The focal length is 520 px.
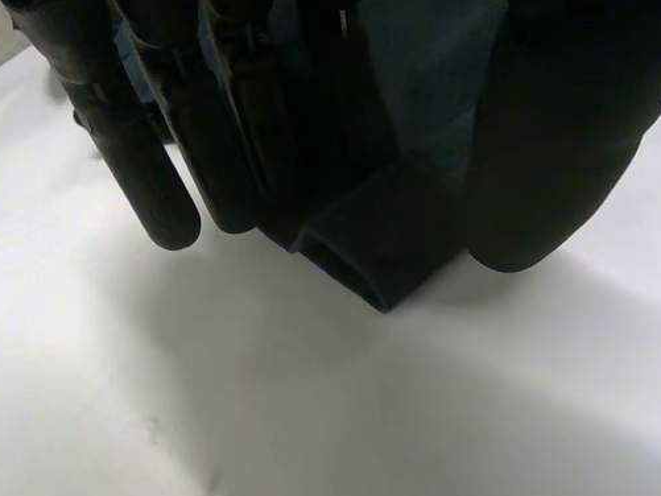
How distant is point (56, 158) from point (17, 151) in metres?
0.06

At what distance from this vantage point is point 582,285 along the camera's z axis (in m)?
0.12

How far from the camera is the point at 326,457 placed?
0.11 meters

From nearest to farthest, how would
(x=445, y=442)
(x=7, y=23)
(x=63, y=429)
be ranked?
(x=445, y=442)
(x=63, y=429)
(x=7, y=23)

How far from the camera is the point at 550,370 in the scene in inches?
4.17

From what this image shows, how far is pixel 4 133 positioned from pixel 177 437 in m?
0.32

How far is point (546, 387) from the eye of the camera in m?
0.10

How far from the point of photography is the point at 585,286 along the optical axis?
117mm

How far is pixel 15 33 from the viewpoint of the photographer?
554 mm

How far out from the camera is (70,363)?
0.509 feet

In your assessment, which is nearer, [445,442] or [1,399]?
[445,442]

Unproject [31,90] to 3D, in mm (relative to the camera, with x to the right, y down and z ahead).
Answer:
(-240, -127, 409)

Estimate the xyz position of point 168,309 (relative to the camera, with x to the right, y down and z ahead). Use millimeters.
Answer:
(-49, 19, 156)

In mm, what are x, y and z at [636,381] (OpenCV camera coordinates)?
(59, 26, 100)

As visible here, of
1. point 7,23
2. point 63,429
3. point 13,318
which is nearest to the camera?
point 63,429

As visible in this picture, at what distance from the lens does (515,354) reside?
0.11 meters

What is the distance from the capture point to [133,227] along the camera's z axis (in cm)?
19.6

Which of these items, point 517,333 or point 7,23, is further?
point 7,23

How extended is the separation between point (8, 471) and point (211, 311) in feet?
0.22

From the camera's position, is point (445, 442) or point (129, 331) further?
point (129, 331)

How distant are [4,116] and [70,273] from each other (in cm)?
26.8

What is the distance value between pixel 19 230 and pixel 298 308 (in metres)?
0.17
